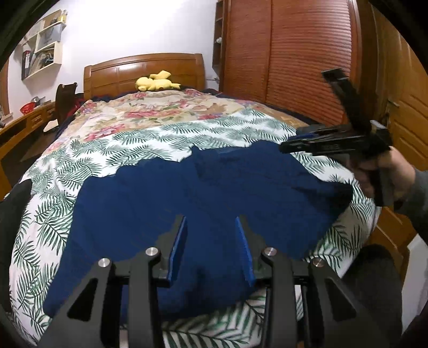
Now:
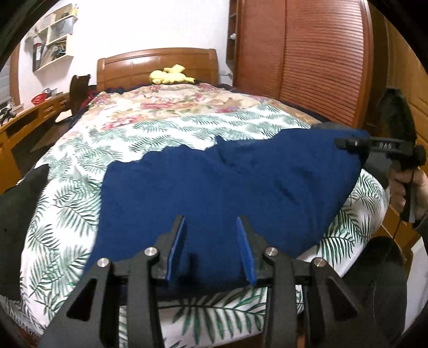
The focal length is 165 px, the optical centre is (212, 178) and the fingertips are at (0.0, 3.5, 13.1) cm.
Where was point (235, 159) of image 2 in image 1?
[212, 169]
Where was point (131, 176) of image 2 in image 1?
[106, 191]
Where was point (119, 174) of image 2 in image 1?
[94, 189]
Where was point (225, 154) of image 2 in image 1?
[201, 164]
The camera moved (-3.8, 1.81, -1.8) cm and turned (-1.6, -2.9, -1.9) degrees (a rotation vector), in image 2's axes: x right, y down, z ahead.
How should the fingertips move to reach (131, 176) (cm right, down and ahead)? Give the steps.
Match in image 1: (106, 191)
Lens distortion: too large to triangulate
Depth by eye ~ 28.3 cm
Right of the camera ~ -15.1 cm
Down from the camera ~ -0.4 cm
From the fingertips = (right, down, depth) - fingertips = (-15.1, -0.4, 28.3) - (0.0, 3.5, 13.1) = (-15.1, -3.9, 15.2) cm
Would the fingertips close on that exact spot? no
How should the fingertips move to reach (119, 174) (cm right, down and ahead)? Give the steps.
Match in image 1: (94, 189)
Lens distortion: too large to triangulate
Depth by eye ~ 29.0 cm
Right of the camera ~ -18.3 cm
Down from the camera ~ -0.8 cm
From the fingertips = (right, down, depth) - fingertips = (-18.3, -0.8, 29.0) - (0.0, 3.5, 13.1) = (-18.3, -4.3, 15.9) cm
Would the fingertips close on that exact spot? no
